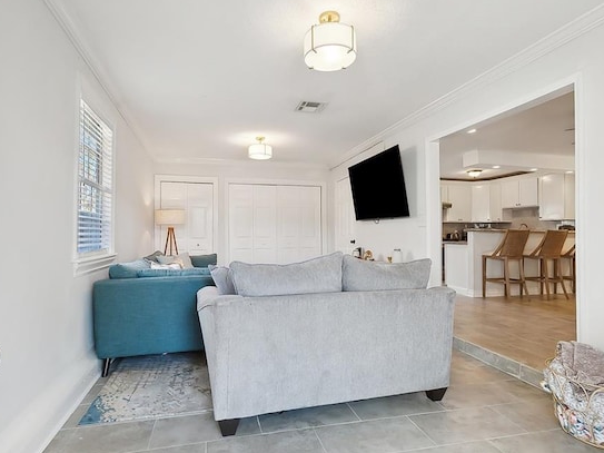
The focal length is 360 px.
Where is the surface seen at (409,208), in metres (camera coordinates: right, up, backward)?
(1.29, 0.21, -4.37)

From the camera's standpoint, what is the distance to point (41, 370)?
1.82 meters

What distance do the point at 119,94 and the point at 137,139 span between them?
143 centimetres

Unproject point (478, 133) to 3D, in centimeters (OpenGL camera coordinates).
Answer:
(232, 123, -480)

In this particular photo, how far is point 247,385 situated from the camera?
1864 mm

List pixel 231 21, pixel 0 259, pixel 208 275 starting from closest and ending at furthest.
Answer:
pixel 0 259, pixel 231 21, pixel 208 275

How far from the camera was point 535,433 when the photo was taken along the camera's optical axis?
1.96 m

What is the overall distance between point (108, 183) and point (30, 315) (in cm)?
183

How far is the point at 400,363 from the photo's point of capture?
2.16 m

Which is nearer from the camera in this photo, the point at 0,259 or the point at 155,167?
the point at 0,259

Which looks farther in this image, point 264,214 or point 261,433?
point 264,214

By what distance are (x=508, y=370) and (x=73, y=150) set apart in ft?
11.4

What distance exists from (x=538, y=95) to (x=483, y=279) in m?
3.43

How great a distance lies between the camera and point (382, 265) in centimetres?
224

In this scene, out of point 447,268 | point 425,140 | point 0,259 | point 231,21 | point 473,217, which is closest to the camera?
point 0,259

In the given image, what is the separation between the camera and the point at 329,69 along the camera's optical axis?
224 cm

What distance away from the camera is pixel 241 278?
1.95 m

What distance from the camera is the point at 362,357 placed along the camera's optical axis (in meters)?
2.07

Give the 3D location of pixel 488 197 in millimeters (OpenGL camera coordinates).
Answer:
(4350, 677, -8549)

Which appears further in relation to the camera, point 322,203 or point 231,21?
point 322,203

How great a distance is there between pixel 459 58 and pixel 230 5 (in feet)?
5.93

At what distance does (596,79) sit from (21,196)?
3316mm

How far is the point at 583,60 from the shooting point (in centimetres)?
240
